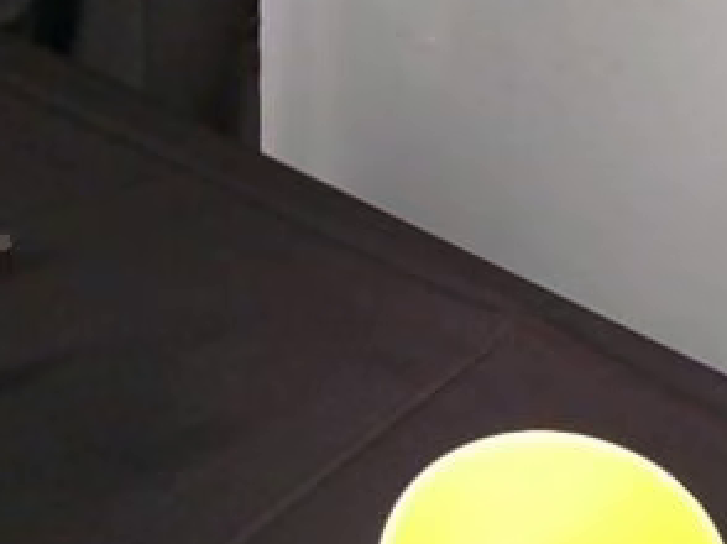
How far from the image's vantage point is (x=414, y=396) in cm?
48.2

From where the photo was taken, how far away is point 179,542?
0.400 m

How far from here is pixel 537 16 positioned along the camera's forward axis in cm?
80.5

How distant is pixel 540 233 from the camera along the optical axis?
88.3 cm

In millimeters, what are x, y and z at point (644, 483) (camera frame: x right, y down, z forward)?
(48, 36, 163)

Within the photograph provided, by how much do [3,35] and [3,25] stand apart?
0.028 m

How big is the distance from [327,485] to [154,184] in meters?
0.292

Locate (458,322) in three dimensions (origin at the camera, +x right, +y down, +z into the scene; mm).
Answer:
(53, 28, 535)

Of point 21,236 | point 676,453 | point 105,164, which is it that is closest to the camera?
point 676,453

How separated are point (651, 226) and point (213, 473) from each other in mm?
491

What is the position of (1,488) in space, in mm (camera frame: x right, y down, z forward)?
(-149, 90, 422)

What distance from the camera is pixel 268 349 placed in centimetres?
51.0

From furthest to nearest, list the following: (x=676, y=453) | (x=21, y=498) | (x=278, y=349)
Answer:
(x=278, y=349), (x=676, y=453), (x=21, y=498)

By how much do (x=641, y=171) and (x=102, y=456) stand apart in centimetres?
51.1

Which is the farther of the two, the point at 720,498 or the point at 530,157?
the point at 530,157

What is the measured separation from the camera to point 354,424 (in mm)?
464

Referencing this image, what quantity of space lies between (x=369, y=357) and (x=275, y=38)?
2.012 feet

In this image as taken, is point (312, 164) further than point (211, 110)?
Yes

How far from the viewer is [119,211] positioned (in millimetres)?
620

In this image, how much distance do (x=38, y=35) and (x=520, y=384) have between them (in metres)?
0.597

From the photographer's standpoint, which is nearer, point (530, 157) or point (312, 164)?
point (530, 157)

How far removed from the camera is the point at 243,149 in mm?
701

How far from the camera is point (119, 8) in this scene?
89.5 centimetres
